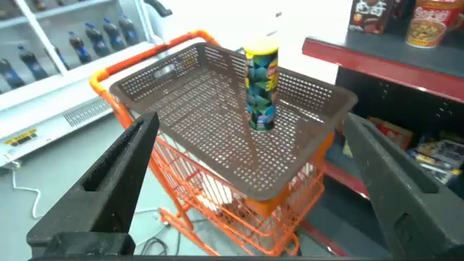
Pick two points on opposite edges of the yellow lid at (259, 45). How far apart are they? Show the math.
Real span ≈ 6.0 cm
Edge pixels: (245, 45), (278, 45)
Apparent span = 278 − 245 = 33 px
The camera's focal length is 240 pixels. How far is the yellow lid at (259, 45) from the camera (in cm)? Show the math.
Distance from the camera = focal length × real span / apparent span = 240 × 6.0 / 33 = 43.6 cm
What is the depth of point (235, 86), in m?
0.688
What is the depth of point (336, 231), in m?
0.977
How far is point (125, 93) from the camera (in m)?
0.655
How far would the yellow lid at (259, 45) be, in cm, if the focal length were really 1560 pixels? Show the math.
Distance from the camera = focal length × real span / apparent span = 1560 × 6.0 / 33 = 283.6 cm
